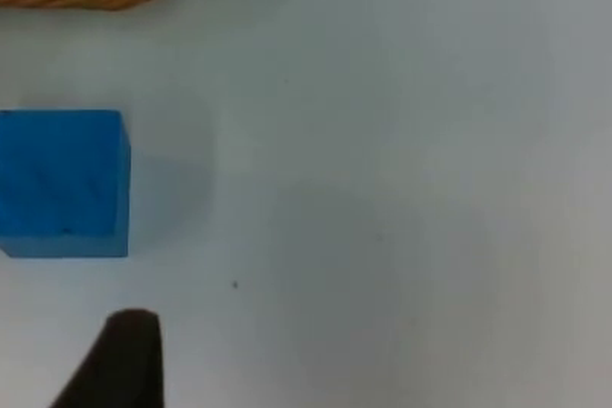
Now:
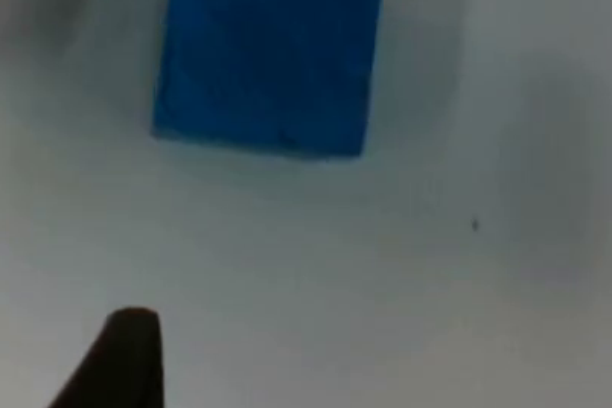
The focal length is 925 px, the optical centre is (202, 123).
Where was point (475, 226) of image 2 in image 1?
[237, 287]
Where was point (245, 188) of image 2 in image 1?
[79, 285]
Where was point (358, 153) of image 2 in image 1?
[114, 233]
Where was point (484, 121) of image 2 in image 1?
[235, 216]
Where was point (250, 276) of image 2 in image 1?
[87, 344]
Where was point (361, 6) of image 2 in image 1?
[107, 145]
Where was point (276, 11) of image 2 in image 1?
[55, 156]
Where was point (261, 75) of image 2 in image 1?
[48, 194]
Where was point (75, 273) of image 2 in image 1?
out of view
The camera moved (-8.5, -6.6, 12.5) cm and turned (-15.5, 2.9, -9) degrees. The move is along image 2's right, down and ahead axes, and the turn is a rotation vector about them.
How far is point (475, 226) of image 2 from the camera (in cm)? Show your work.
In image 1: (237, 287)
Lens distortion: small
Without the rotation = (237, 287) rotated by (15.5, -2.9, 9) degrees = (184, 36)
Shift in x = 184 - 475 = -291 px
Pixels from centre = 184 - 202 = -18 px
Depth = (focal length × move right - pixels from centre × move ahead) / shift = (925 × (-8.5) - (-18) × 12.5) / (-291) = (-7862.5 - (-225)) / (-291) = -7637.5 / (-291) = 26.2 cm
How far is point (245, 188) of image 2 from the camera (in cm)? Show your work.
In image 1: (79, 285)
Lens distortion: small
Without the rotation = (79, 285) rotated by (15.5, -2.9, 9) degrees = (28, 9)
Shift in x = 28 - 245 = -217 px
Pixels from centre = 28 - 202 = -174 px
Depth = (focal length × move right - pixels from centre × move ahead) / shift = (925 × (-8.5) - (-174) × 12.5) / (-217) = (-7862.5 - (-2175)) / (-217) = -5687.5 / (-217) = 26.2 cm
